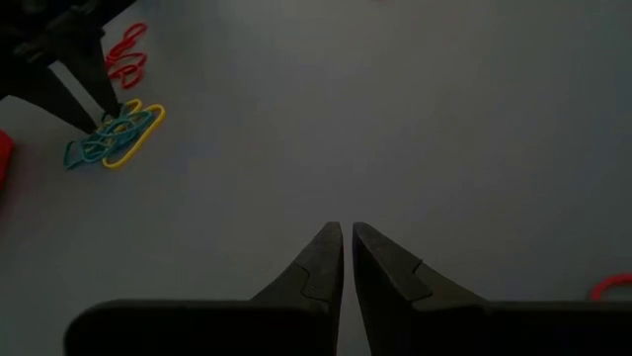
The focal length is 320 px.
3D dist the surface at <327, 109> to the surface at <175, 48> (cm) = 22.7
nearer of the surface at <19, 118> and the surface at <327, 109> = surface at <327, 109>
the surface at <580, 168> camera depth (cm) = 12.4
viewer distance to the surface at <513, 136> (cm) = 14.2
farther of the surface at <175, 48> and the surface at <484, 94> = surface at <175, 48>
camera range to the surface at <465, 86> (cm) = 16.7
